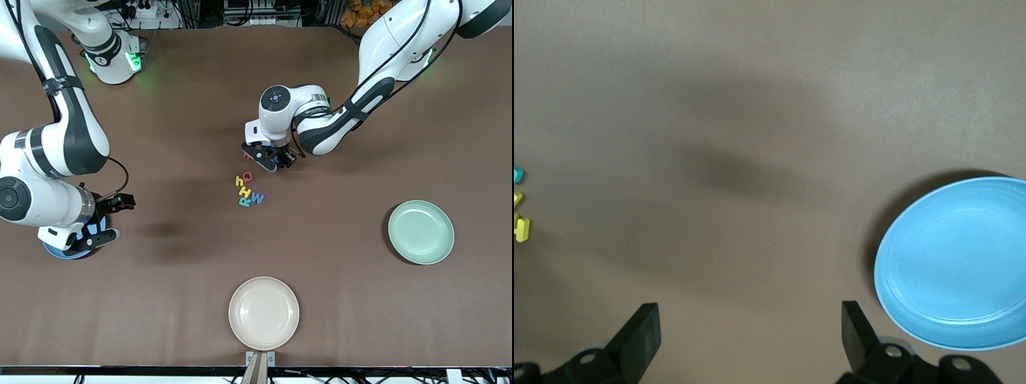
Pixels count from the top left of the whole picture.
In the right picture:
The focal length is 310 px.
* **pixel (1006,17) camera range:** 262 millimeters
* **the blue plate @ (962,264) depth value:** 326 millimeters
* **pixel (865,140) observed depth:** 306 millimeters
